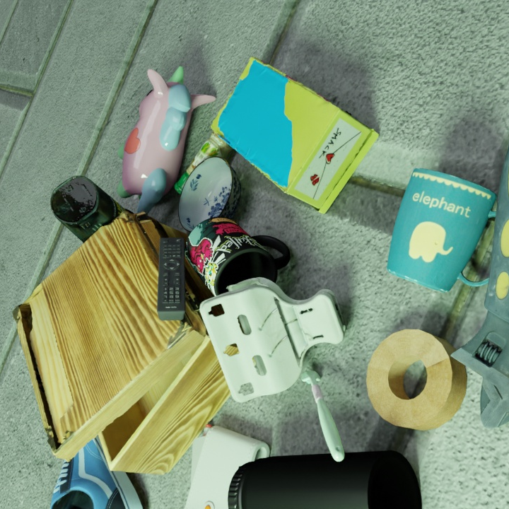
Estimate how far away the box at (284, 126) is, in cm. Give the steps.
Edge pixels: (229, 97), (351, 177)
Real size ≈ 18.8 cm
Size in pixels = √((351 - 229)² + (177 - 97)²) = 146 px
Focal length ≈ 650 px
Depth = focal length × real size / size in pixels = 650 × 18.8 / 146 = 83.7 cm
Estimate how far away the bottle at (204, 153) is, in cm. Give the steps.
Edge pixels: (222, 138), (177, 193)
Real size ≈ 10.6 cm
Size in pixels = √((222 - 177)² + (193 - 138)²) = 71 px
Depth = focal length × real size / size in pixels = 650 × 10.6 / 71 = 97.0 cm
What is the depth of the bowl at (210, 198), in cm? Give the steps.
Edge pixels: (224, 159), (186, 230)
Real size ≈ 11.4 cm
Size in pixels = √((224 - 186)² + (230 - 159)²) = 81 px
Depth = focal length × real size / size in pixels = 650 × 11.4 / 81 = 91.5 cm
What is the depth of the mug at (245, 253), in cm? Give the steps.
Edge pixels: (187, 255), (291, 255)
Real size ≈ 12.9 cm
Size in pixels = 291 - 187 = 104 px
Depth = focal length × real size / size in pixels = 650 × 12.9 / 104 = 80.6 cm
